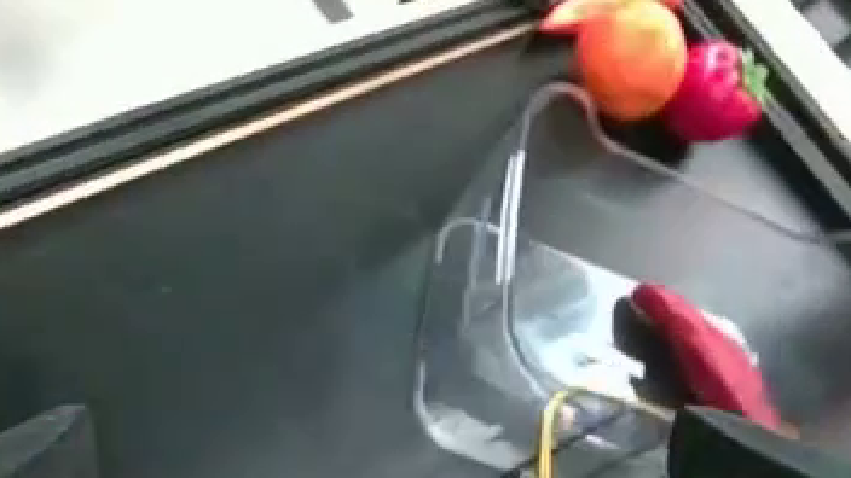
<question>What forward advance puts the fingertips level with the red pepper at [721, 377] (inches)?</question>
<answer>~11.9 inches</answer>
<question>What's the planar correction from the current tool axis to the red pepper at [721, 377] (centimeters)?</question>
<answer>right by 21.3 centimeters, down by 12.9 centimeters</answer>
